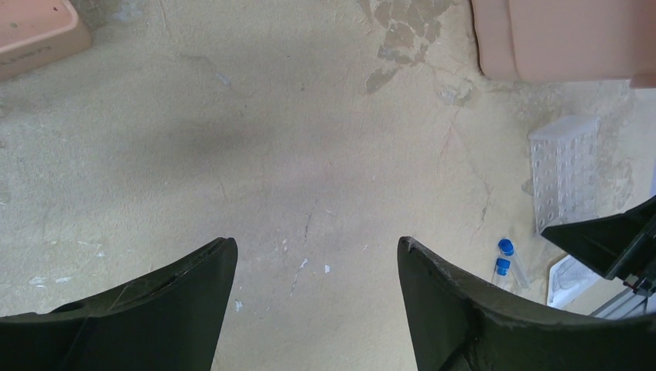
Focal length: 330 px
Query: In a left-right mirrored copy of this photo, which side shows the orange divided tray seen at x=62, y=40, right or left?
Result: right
Query: Trimming one side off the image so that the blue cap seen at x=507, y=246 stays in, which side goes, the left or right?
Result: left
Query: Which half of the picture would contain the blue cap seen at x=507, y=246, left or right, after a flip that keeps the left and right edges where they are?
Result: right
Query: Laying a cloth over one half of the frame, left or right, which half leaves the part of the orange divided tray seen at x=62, y=40 covered?
Result: left
